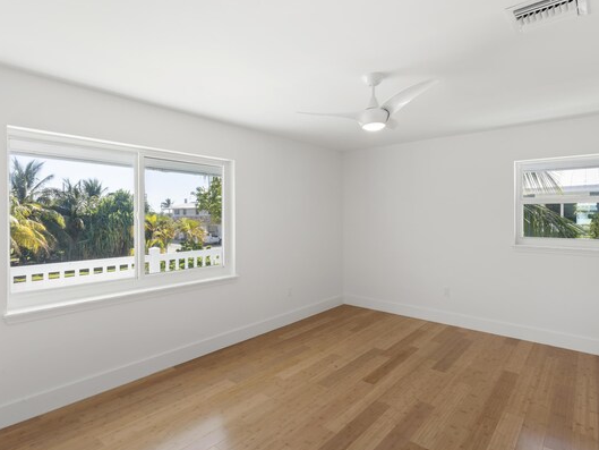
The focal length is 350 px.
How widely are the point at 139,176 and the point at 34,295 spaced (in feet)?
4.16

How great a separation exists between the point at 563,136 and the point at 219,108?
3673 mm

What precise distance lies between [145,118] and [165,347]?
7.13 feet

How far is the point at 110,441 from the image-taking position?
234cm

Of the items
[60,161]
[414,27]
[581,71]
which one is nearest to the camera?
[414,27]

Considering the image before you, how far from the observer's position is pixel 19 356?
2619 mm

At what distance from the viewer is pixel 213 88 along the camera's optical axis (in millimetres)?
2874

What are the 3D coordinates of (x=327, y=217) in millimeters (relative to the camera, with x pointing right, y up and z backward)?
(447, 125, -5361)

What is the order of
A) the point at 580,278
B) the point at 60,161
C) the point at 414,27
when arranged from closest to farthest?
the point at 414,27
the point at 60,161
the point at 580,278

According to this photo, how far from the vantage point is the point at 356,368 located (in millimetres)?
3292

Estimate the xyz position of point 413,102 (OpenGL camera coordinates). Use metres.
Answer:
(1.06, 1.13, -3.11)

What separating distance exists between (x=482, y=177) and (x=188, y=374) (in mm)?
3957

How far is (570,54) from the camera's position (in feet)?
7.00

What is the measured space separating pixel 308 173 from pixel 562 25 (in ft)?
11.4

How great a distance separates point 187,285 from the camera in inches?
142

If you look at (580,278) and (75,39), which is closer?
(75,39)

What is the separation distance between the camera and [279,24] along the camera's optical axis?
188 cm

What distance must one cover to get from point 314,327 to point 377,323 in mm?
854

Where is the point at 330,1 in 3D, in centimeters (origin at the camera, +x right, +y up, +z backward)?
(15, 109, -167)

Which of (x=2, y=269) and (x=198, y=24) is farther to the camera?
(x=2, y=269)

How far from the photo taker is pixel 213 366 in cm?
343

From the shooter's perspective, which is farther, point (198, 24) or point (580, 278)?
point (580, 278)

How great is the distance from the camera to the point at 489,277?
418 cm
